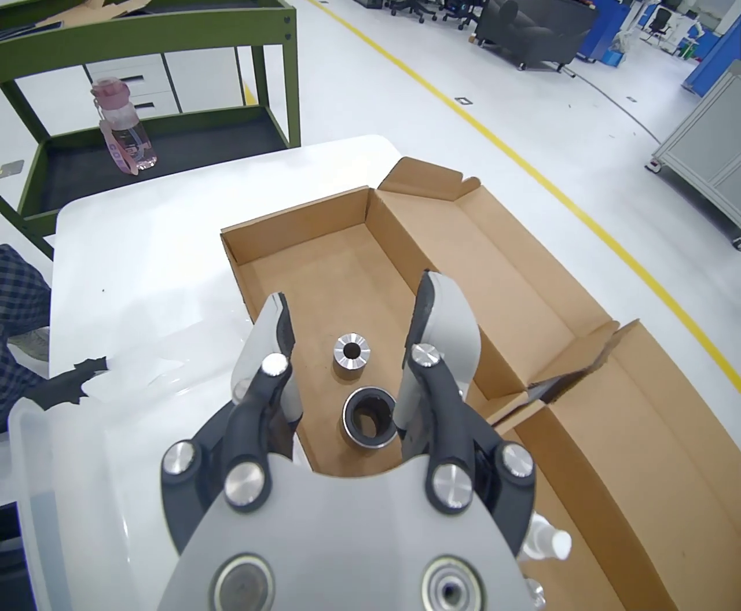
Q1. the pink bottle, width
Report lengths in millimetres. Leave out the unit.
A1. 89

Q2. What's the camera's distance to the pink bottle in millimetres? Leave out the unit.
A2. 584

